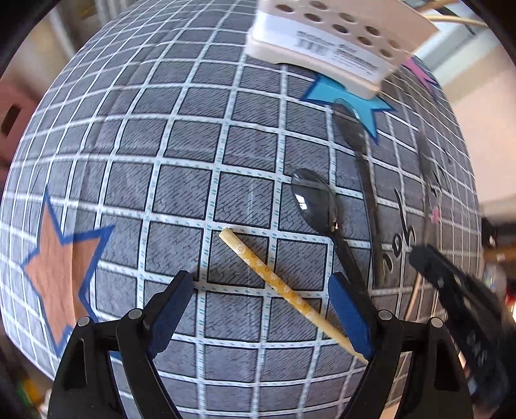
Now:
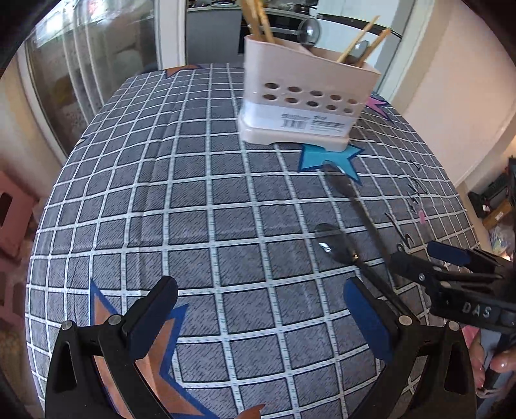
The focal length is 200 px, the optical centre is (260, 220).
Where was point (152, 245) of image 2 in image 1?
[101, 153]
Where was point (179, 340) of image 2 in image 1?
[99, 263]
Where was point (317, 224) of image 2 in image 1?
[299, 168]
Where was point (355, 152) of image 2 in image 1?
[383, 108]
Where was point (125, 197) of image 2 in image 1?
[97, 101]
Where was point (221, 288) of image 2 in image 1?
[151, 215]
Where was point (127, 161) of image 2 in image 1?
[113, 65]
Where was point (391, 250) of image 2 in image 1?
[385, 238]
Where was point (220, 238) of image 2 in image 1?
[169, 154]
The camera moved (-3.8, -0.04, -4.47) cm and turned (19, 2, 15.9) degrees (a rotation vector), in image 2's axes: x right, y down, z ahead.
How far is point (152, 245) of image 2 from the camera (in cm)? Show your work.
Same point in image 1: (101, 153)
Lens distortion: too large to triangulate
Estimated depth ≈ 16.1 cm
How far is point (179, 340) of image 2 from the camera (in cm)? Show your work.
Same point in image 1: (99, 263)
Lens distortion: too large to triangulate
Estimated depth ≈ 12.6 cm
